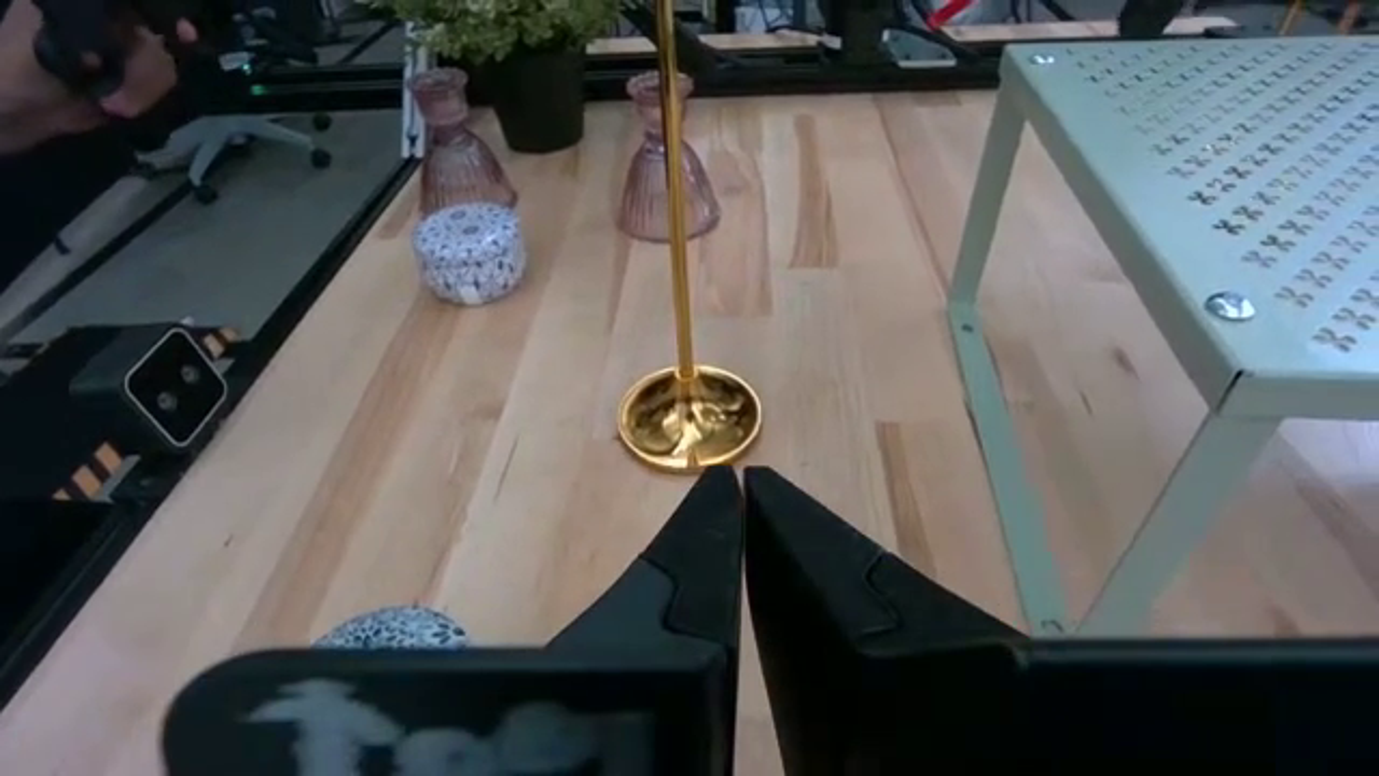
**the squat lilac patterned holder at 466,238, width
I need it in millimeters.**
About 58 mm.

